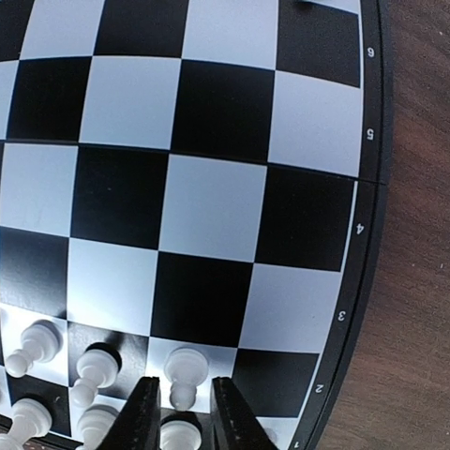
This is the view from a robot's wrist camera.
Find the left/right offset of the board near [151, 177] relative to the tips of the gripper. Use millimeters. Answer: Roughly 11 millimeters to the left.
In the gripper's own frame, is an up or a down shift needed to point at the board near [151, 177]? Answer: Go up.
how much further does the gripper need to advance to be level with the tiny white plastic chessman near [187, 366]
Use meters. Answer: About 0.011 meters.
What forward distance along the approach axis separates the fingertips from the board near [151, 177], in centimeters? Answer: 3.6 centimeters more.
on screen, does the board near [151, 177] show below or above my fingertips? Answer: In the frame, the board near [151, 177] is above the fingertips.
